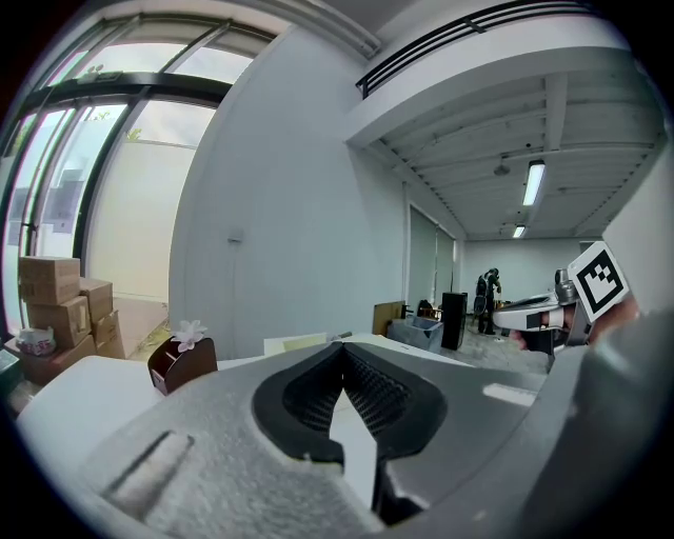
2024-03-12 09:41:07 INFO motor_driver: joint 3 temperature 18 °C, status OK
I want to know how far the surface at <324, 288> is from the camera. Reply in plain English.
Measured from the camera, the surface at <324, 288> is 1.277 m away.
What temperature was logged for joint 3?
18 °C
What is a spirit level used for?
A spirit level is used to check whether a surface is perfectly horizontal or vertical.
Are the camera and the surface at <282, 179> separated by more than 0.51 m?
Yep
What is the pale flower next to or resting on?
The pale flower is on top of a dark reddish-brown container.
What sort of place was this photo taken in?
It was taken in a large, white-walled indoor room with tall windows and an upper level with a railing.
How far off is the case at <299, 342> from whoever took this picture? Reply in plain English.
In this image, the depth of the case at <299, 342> is roughly 0.526 m.
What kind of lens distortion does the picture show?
Wide-angle fisheye distortion
